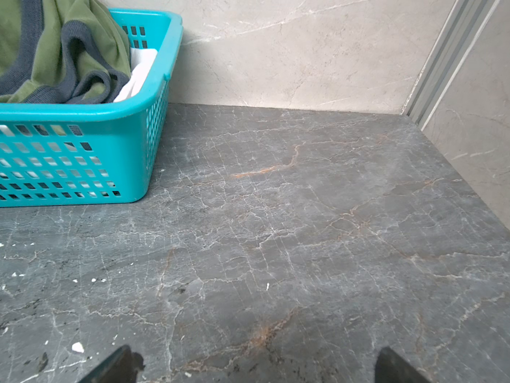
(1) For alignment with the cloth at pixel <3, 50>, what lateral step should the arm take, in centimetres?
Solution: 24.3 centimetres left, roughly.
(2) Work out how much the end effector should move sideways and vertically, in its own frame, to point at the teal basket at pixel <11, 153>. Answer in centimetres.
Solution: The gripper should go 17.6 centimetres left and 4.7 centimetres up.
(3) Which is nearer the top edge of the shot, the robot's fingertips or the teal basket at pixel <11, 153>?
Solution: The teal basket at pixel <11, 153> is nearer the top of the shot than the robot's fingertips.
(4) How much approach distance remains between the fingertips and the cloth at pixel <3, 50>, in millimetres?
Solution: 222 millimetres forward.
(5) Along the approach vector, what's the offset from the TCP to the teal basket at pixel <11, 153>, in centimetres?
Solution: 11.8 centimetres from the fingertips.
